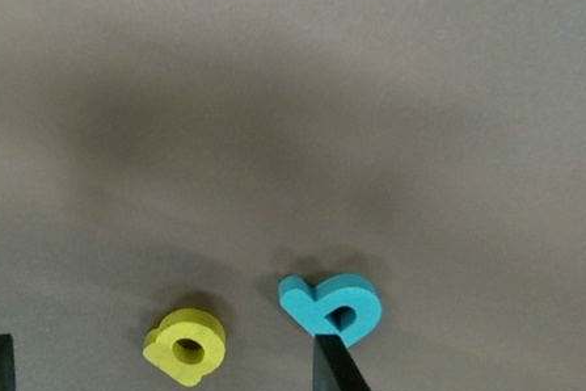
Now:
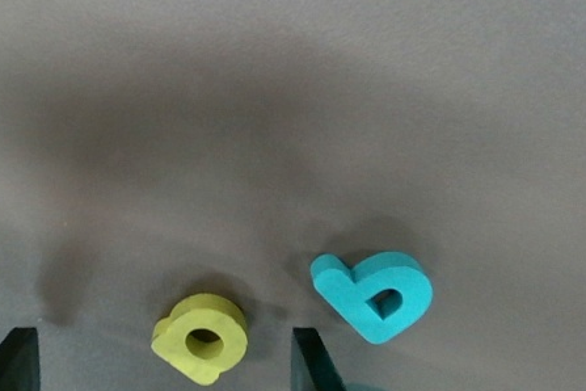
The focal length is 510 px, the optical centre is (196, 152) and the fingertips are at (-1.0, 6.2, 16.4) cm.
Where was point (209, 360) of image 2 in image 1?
[192, 365]
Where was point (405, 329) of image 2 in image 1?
[358, 341]
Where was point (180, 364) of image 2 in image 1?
[167, 368]
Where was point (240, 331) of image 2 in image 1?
[219, 340]
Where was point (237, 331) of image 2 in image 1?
[216, 340]
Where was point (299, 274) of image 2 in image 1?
[269, 292]
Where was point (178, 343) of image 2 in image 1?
[166, 350]
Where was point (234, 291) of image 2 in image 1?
[213, 306]
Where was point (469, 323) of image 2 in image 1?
[416, 335]
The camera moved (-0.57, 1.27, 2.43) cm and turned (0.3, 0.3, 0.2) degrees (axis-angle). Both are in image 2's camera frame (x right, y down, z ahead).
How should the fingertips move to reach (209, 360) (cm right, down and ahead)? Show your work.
In image 1: (192, 365)
Lens distortion: small
Corrected for the turn = (192, 365) rotated by (-0.3, -0.3, -0.2) degrees = (190, 368)
Disparity in x = 190 - 209 = -19 px
Pixels from centre = 190 - 196 = -6 px
Depth = (focal length · move right - pixels from centre · move ahead) / disparity = (510 · (-0.57) - (-6) · 2.43) / (-19) = (-290.7 - (-14.58)) / (-19) = -276.12 / (-19) = 14.5 cm
Right of the camera = (x - centre x) · depth / focal length = (209 - 196) · 14.5 / 510 = 0.4 cm
Down from the camera = (y - centre y) · depth / focal length = (360 - 152) · 14.5 / 510 = 5.9 cm
Offset = (right, down, depth) - fingertips = (0.4, 5.9, 14.5) - (-1.0, 6.2, 16.4) = (1.4, -0.3, -1.9) cm
Between the fingers? yes
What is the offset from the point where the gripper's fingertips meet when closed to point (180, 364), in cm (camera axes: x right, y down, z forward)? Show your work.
In image 1: (167, 368)
Lens distortion: small
Corrected for the turn = (167, 368) rotated by (-0.3, -0.3, -0.2) degrees = (165, 371)
Disparity in x = 165 - 180 = -15 px
Pixels from centre = 165 - 196 = -31 px
Depth = (focal length · move right - pixels from centre · move ahead) / disparity = (510 · (-0.57) - (-31) · 2.43) / (-15) = (-290.7 - (-75.33)) / (-15) = -215.37 / (-15) = 14.4 cm
Right of the camera = (x - centre x) · depth / focal length = (180 - 196) · 14.4 / 510 = -0.5 cm
Down from the camera = (y - centre y) · depth / focal length = (364 - 152) · 14.4 / 510 = 6.0 cm
Offset = (right, down, depth) - fingertips = (-0.5, 6.0, 14.4) - (-1.0, 6.2, 16.4) = (0.5, -0.2, -2.0) cm
Between the fingers? yes
